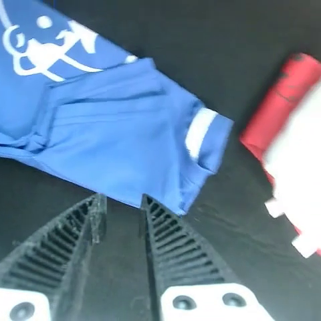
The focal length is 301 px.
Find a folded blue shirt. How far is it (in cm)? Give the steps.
Pixel: (71, 100)
Endpoints: (32, 165), (82, 25)
Size in pixels = sqrt((82 - 32)^2 + (165 - 25)^2) = 149 px
Actual size: about 13.8 cm
Distance = focal length * actual size / size in pixels = 301 * 13.8 / 149 = 27.9 cm
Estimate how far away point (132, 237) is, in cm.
29.3
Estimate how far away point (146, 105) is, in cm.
28.9
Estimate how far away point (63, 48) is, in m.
0.279
